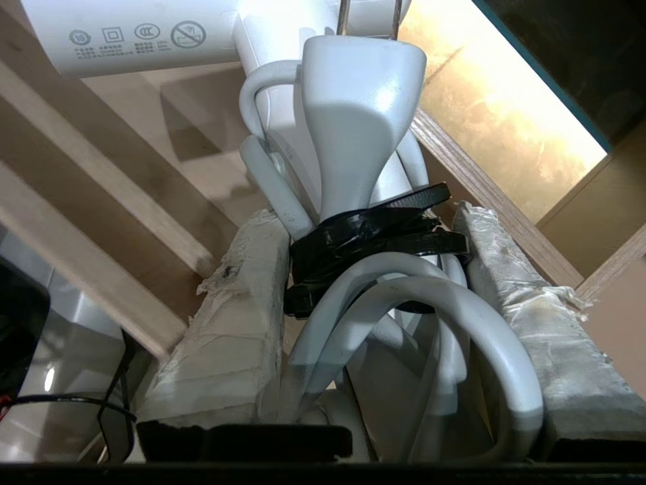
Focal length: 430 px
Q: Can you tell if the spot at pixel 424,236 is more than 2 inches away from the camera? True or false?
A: True
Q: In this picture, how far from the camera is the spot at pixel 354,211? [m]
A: Approximately 0.107 metres.
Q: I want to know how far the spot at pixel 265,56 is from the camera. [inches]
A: 6.0 inches.
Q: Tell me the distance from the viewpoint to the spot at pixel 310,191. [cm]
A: Close to 11.7 centimetres.
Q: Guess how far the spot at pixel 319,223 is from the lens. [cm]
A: 10.9 centimetres or so.
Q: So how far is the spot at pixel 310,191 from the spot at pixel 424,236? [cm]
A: approx 3.4 centimetres
